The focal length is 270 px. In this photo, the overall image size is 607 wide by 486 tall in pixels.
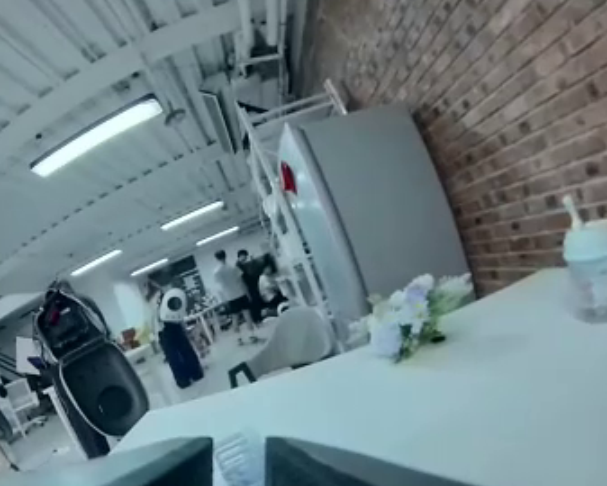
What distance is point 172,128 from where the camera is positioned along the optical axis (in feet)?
9.36

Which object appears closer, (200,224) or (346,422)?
(346,422)

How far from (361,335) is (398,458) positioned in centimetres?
33.4

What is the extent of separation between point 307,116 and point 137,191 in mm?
2915

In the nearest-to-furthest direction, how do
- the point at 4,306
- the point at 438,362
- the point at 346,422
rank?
1. the point at 346,422
2. the point at 438,362
3. the point at 4,306

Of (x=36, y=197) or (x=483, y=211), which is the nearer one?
(x=483, y=211)

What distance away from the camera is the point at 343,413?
0.38m

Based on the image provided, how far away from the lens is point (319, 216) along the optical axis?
1.15 m

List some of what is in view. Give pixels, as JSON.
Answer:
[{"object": "fan", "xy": [240, 481]}]

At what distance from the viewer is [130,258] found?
4.04 metres

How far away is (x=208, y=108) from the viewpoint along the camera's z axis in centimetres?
250.3

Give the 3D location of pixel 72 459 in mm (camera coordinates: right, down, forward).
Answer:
(-2092, 1974, 1414)

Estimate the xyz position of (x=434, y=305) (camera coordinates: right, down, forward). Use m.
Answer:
(0.236, 0.101, 0.469)

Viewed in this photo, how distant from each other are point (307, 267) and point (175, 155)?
2.85 metres

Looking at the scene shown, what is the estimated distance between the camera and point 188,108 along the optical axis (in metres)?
2.69

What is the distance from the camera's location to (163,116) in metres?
2.58

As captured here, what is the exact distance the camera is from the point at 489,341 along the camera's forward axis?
0.45 m

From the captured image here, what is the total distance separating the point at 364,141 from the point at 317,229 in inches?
16.54
